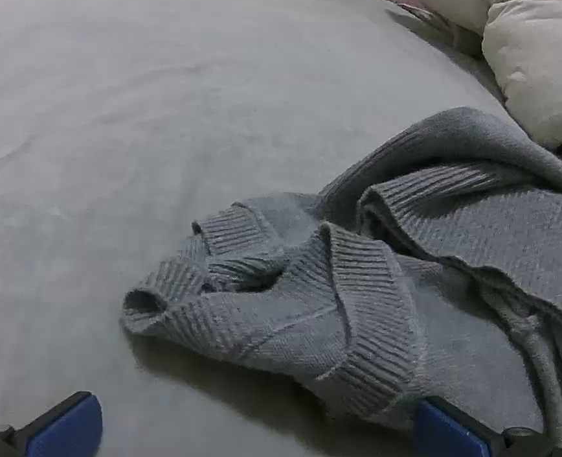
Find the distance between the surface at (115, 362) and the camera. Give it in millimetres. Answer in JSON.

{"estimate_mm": 163}

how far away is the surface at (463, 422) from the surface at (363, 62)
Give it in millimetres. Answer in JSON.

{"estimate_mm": 564}

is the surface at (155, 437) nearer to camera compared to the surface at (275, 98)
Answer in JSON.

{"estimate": true}

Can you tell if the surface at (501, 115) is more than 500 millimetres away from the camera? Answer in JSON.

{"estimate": true}

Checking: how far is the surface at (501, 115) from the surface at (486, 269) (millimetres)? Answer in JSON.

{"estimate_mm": 560}

